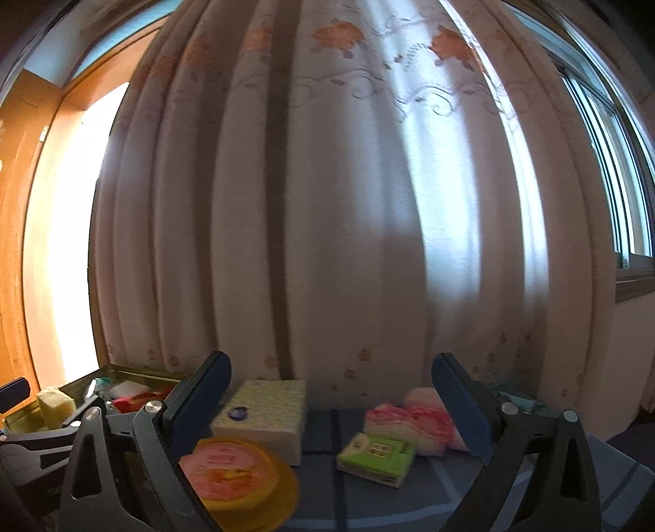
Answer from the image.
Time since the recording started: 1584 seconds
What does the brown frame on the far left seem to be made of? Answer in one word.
Wood

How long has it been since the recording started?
1584 seconds

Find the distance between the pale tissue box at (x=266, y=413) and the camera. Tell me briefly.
The z-distance from the camera to the pale tissue box at (x=266, y=413) is 9.3 in.

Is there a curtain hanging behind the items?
Yes, a pale curtain hangs behind them.

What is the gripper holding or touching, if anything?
Nothing, it looks empty

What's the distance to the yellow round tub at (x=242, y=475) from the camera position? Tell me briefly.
The yellow round tub at (x=242, y=475) lies at roughly 5.5 in from the camera.

